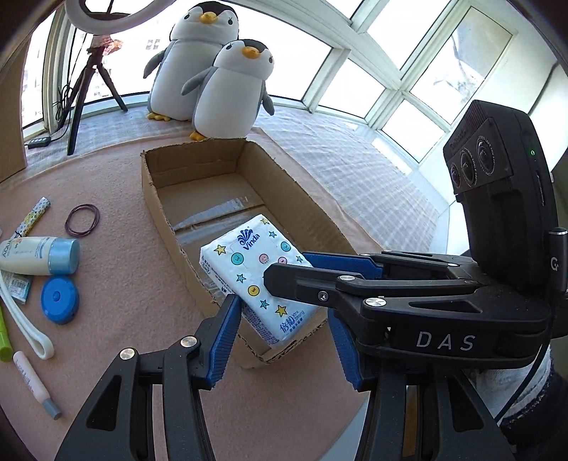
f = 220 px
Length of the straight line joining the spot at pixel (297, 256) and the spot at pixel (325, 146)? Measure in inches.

22.0in.

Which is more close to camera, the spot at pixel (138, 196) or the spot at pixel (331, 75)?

The spot at pixel (138, 196).

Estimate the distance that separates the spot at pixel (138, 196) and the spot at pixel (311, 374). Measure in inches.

12.0in.

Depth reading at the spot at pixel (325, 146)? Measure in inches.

23.8in.

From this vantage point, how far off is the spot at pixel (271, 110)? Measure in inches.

14.4in.

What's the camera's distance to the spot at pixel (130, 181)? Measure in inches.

9.7in.

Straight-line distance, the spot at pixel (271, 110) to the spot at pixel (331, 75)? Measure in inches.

21.9in.

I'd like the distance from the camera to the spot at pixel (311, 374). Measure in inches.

8.0in.

